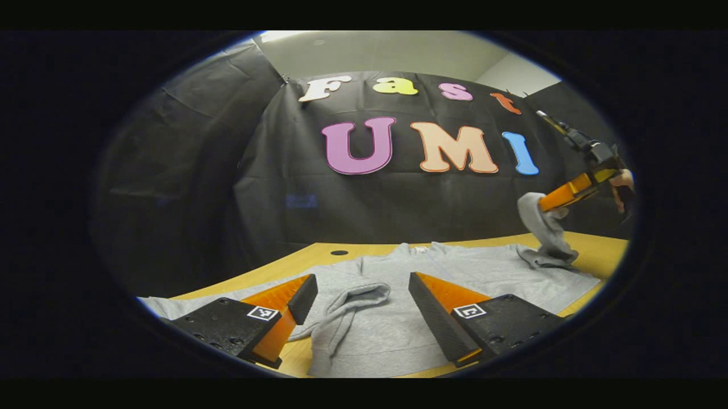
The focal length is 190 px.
how far away is pixel [454, 107] from the grey garment at pixel [398, 284]
approximately 828 mm
Depth check: is pixel [270, 120] in front of the grey garment at pixel [398, 284] from the camera's point of view?
no
Can you tell how far pixel [256, 142] is from the camera?
approximately 671 mm
Estimate depth: pixel [245, 187].
approximately 655 mm
